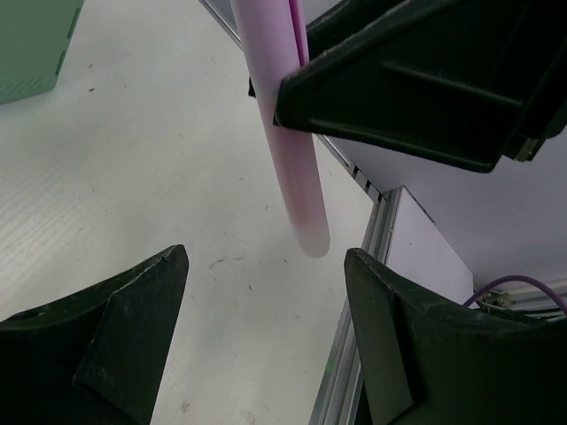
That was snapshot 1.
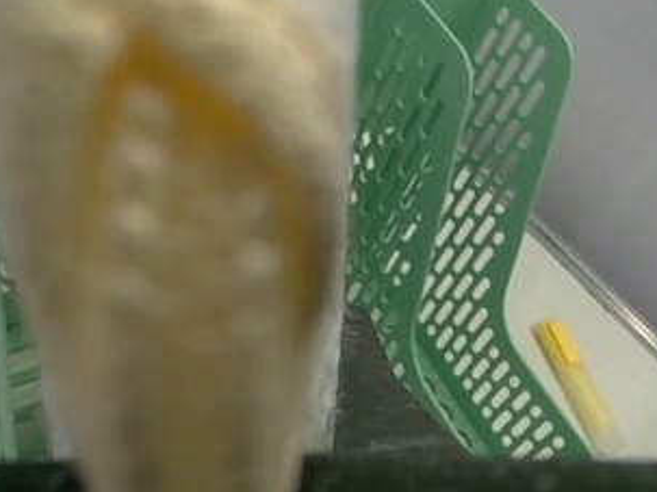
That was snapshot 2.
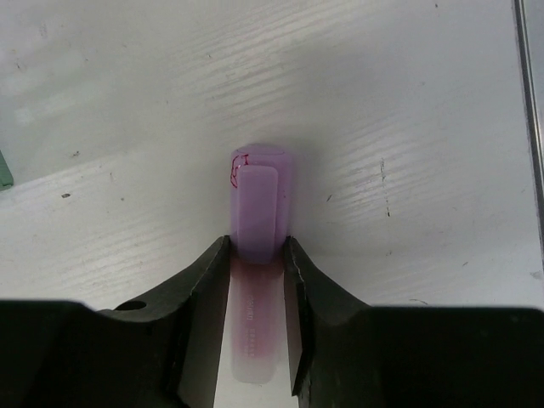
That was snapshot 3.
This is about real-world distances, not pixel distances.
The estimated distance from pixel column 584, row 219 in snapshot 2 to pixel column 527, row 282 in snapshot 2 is 12 cm.
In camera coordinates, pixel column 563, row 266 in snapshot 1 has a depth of 53 cm.
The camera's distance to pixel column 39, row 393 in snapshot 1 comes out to 6 cm.
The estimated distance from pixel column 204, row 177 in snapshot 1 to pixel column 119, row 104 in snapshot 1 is 9 cm.
